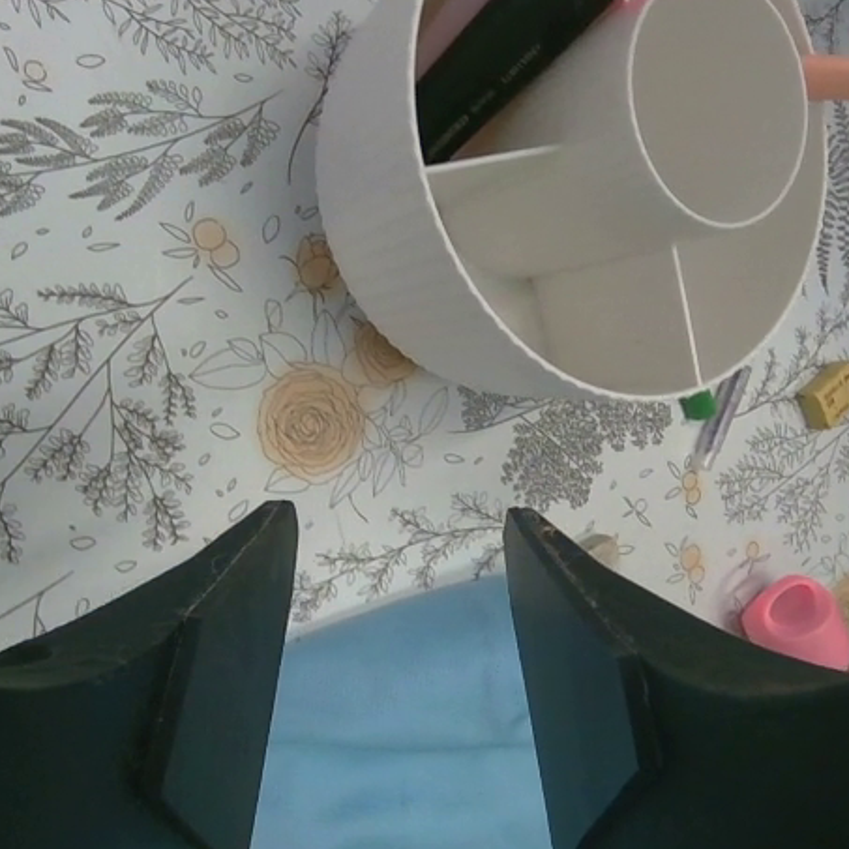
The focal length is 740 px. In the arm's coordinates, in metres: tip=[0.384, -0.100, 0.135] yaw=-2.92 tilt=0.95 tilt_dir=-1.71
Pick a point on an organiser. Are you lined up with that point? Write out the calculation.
Organiser: at (542, 235)
Spot straight below the gripper: (252, 479)
Gap right in the image ~ 0.068 m
Gap up in the image ~ 0.076 m
Image right, in the arm's axes = (cos(yaw), sin(yaw)) = (cos(-2.92), sin(-2.92)) = (-0.976, -0.220)
Image up, in the arm's axes = (-sin(yaw), cos(yaw)) = (0.220, -0.976)
Move = gap right * image right + gap up * image up = 0.068 * (-0.976, -0.220) + 0.076 * (0.220, -0.976) = (-0.050, -0.089) m
New position = tip + move = (0.384, -0.100) + (-0.050, -0.089) = (0.334, -0.189) m
Distance to move = sqrt((-0.050)**2 + (-0.089)**2) = 0.102 m
Lined up (within 0.02 m)? 0.102 >= 0.02, so no
